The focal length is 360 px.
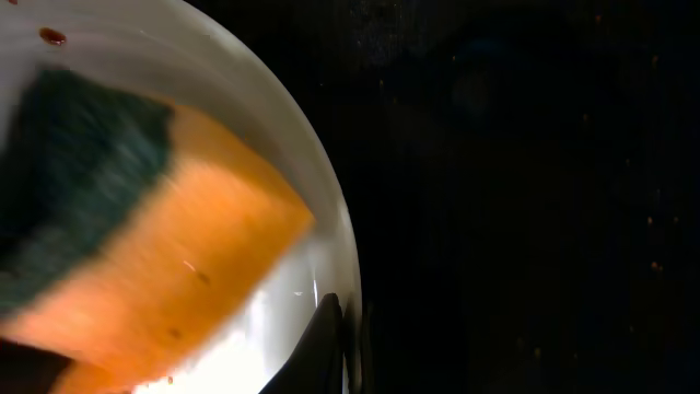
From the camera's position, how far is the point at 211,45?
0.109 meters

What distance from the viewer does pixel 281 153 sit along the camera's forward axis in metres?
0.112

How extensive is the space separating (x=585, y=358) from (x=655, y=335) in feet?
0.064

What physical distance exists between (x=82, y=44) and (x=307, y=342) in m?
0.120

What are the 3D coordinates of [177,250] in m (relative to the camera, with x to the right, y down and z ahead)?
(-0.051, 0.016, 0.106)

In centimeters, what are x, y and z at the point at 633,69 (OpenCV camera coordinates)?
(8.1, -3.5, 9.9)

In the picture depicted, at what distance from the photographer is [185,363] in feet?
0.364

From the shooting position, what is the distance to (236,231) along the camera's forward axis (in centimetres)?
10.6

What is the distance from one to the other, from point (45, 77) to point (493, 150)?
0.472ft

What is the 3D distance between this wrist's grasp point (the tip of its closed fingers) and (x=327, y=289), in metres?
0.014

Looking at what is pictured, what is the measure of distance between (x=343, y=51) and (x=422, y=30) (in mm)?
24

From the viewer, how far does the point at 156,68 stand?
0.371 feet

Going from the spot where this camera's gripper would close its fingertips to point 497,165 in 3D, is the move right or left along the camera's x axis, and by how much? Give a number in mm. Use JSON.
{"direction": "right", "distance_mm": 43}

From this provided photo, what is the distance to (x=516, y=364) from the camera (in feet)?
0.326

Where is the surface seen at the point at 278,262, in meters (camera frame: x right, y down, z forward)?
(-0.021, 0.020, 0.109)

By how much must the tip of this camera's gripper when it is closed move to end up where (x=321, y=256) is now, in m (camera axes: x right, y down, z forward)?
(-0.008, -0.016, 0.013)

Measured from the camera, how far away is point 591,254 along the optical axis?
99 millimetres

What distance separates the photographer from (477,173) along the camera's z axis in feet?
0.336

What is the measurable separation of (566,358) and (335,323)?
7.0 centimetres

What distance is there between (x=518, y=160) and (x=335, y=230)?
5.7 centimetres

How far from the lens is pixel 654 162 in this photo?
98mm
